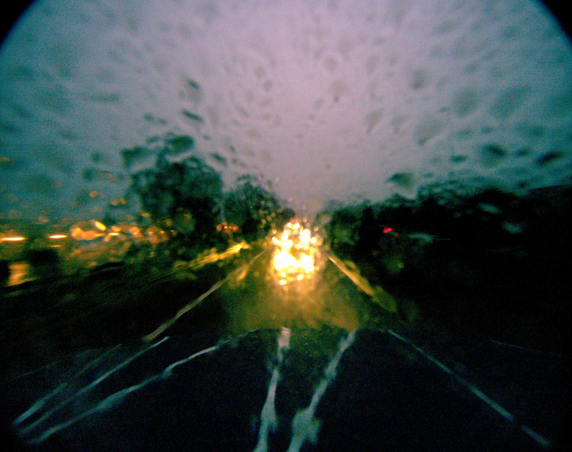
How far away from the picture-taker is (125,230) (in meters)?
44.8

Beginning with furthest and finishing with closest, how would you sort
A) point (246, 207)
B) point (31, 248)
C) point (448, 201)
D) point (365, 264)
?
point (31, 248) → point (246, 207) → point (448, 201) → point (365, 264)

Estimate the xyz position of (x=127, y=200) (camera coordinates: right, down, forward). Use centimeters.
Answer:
(-801, -140, 1005)

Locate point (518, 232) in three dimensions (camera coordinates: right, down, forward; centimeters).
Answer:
(1351, 25, 1171)

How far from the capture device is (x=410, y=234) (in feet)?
84.1

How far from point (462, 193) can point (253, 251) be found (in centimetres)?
1309

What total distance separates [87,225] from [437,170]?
51.6m

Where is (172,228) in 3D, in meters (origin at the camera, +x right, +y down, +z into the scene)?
(-5.69, 0.00, 9.95)

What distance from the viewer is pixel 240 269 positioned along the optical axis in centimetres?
844

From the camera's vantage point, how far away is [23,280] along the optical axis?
1498cm

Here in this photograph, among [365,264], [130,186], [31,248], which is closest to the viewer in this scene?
[365,264]

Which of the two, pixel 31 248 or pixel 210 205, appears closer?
pixel 210 205

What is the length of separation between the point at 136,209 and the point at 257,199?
1291 centimetres

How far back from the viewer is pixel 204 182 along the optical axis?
1096cm

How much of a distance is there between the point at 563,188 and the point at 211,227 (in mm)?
16881

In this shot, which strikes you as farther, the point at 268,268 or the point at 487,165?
the point at 487,165

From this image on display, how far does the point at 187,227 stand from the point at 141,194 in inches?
106

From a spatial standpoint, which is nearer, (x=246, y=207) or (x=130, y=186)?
(x=130, y=186)

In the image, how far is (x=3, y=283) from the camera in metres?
14.5

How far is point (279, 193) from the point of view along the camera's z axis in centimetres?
3504

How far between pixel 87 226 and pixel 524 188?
56012 mm

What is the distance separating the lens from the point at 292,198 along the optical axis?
44.2 m

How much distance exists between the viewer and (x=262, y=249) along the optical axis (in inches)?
585
